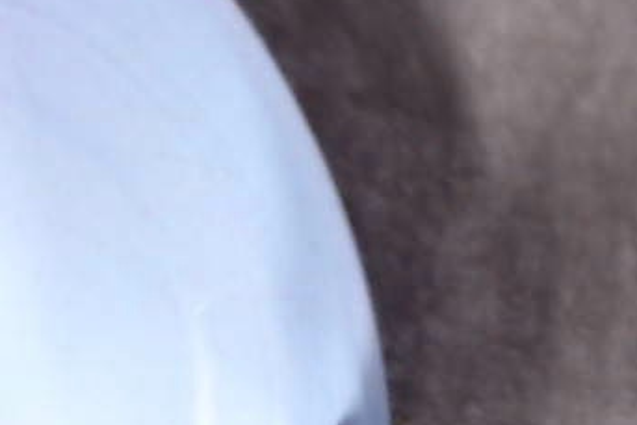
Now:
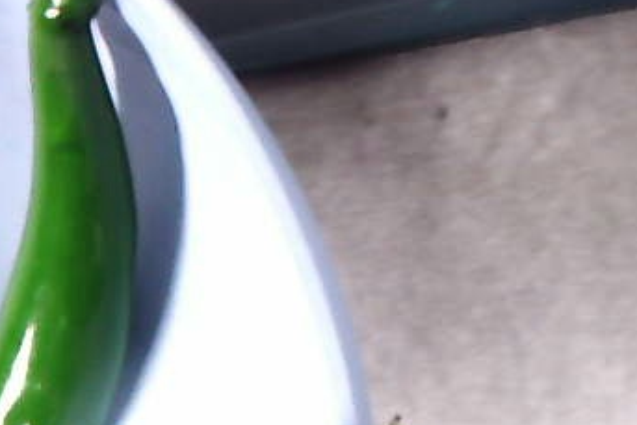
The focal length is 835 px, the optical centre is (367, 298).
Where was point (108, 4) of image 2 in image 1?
out of view
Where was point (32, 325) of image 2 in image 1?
out of view
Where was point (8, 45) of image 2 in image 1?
out of view
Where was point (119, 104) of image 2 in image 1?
out of view
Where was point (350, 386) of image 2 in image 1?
moved
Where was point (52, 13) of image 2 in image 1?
out of view
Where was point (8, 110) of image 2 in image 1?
out of view
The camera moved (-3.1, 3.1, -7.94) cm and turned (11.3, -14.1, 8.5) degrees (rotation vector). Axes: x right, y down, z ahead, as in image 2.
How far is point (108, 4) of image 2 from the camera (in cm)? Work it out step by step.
Match in image 1: out of view, so can't triangulate
Depth ≈ 13.8 cm
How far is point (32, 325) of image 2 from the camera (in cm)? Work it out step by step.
Match in image 1: out of view, so can't triangulate
Depth ≈ 14.2 cm
